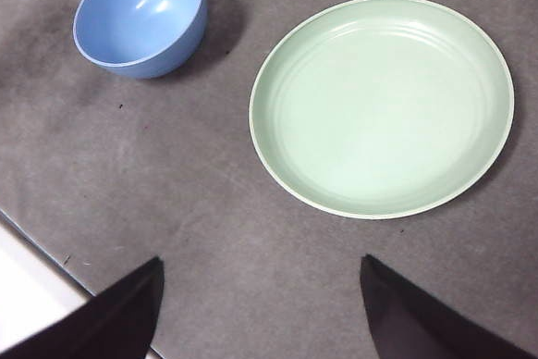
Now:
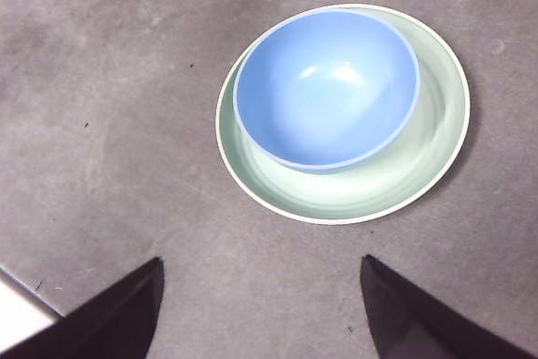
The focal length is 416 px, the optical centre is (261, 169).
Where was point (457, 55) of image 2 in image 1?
[503, 54]
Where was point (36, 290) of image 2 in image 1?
[64, 264]
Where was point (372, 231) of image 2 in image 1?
[403, 230]
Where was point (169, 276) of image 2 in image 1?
[194, 260]
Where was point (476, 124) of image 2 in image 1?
[519, 127]
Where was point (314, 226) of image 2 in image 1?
[343, 219]
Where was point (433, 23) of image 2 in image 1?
[478, 20]
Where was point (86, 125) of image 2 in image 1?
[120, 106]
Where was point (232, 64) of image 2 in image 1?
[268, 52]
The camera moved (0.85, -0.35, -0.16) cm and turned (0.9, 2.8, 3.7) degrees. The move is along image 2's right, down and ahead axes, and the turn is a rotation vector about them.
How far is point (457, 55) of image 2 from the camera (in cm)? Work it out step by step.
Match in image 1: (503, 54)
Lens distortion: small
Without the rotation = (503, 54) rotated by (-0.9, -2.8, -3.7) degrees = (468, 50)
Disparity in x = 468 - 457 = 11 px
Pixels from centre = 468 - 261 = 207 px
Depth = (focal length · move right - pixels from centre · move ahead) / disparity = (416 · 0.85 - 207 · (-0.16)) / 11 = (353.6 - (-33.12)) / 11 = 386.72 / 11 = 35.2 cm
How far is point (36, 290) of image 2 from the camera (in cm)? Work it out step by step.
Match in image 1: (64, 264)
Lens distortion: small
Without the rotation = (64, 264) rotated by (-0.9, -2.8, -3.7) degrees = (45, 287)
Disparity in x = 45 - 36 = 9 px, too small to triangulate
Estimated depth ≈ 36.6 cm
